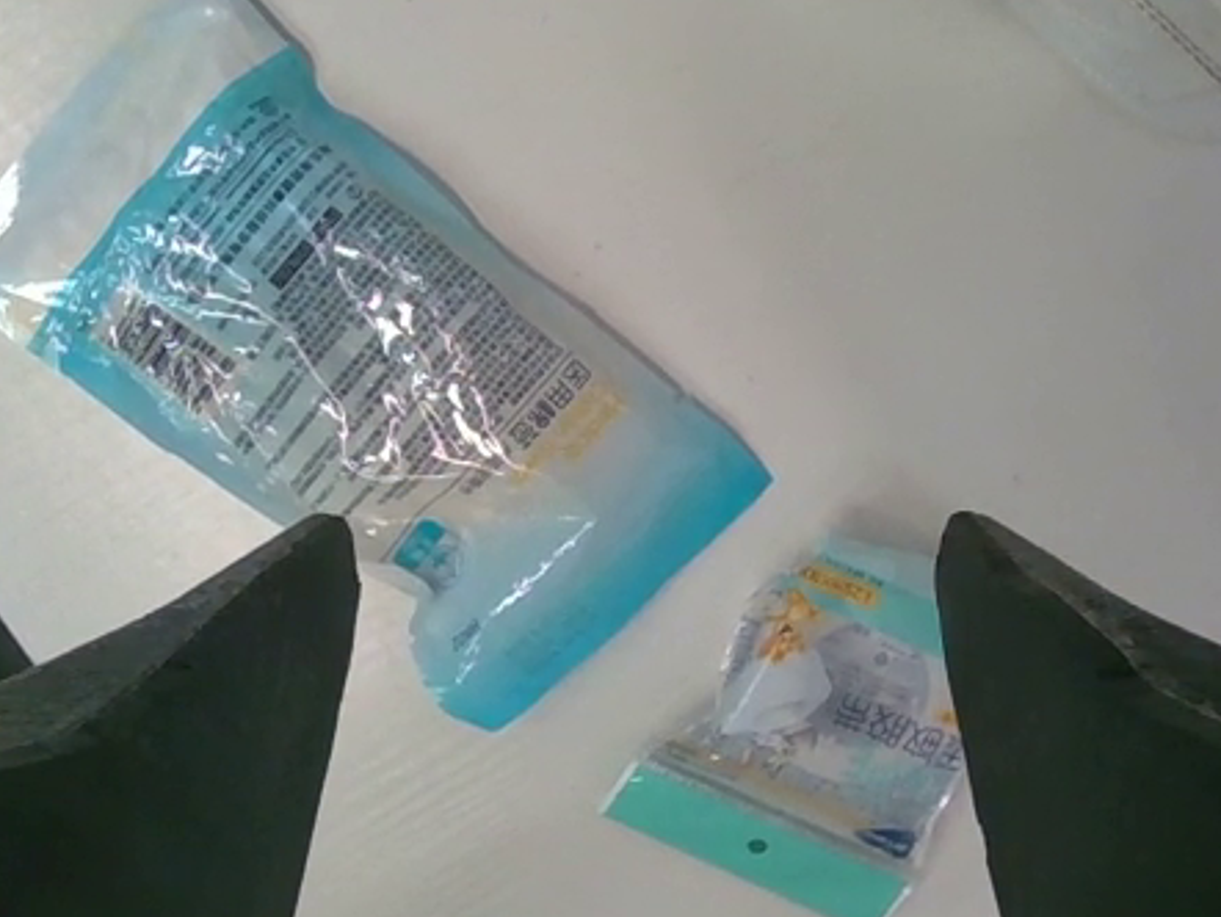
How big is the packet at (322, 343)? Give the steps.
Real size ~ 17.1 cm
Edges: (64, 108), (626, 620)
Apparent size = sqrt((626 - 64)**2 + (620 - 108)**2) = 760 px
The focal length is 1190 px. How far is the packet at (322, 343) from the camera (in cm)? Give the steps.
Distance from the camera = focal length * real size / apparent size = 1190 * 17.1 / 760 = 26.8 cm
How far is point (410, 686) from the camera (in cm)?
29.0
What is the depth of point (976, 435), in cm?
28.2
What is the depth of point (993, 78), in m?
0.27
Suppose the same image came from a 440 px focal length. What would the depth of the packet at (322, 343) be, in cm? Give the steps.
Distance from the camera = focal length * real size / apparent size = 440 * 17.1 / 760 = 9.9 cm
